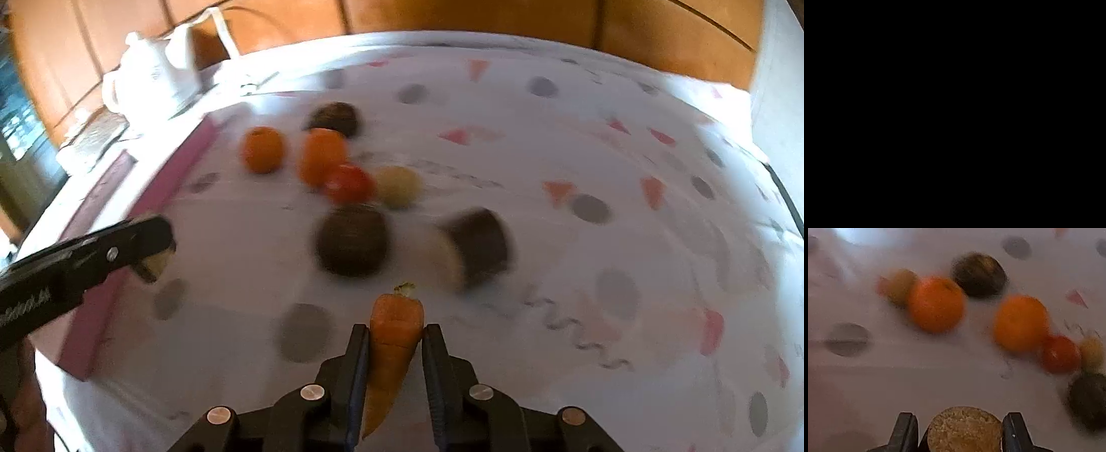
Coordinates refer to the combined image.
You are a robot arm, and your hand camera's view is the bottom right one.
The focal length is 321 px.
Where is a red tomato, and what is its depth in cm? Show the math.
Position in the image: (1060, 354)
Edges: (1060, 335), (1060, 373)
Size in pixels = 373 - 335 = 38 px
True size ≈ 2.6 cm
Distance from the camera = focal length * true size / size in pixels = 321 * 2.6 / 38 = 22.0 cm
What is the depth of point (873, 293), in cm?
23.8
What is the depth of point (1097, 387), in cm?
19.6
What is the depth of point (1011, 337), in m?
0.219
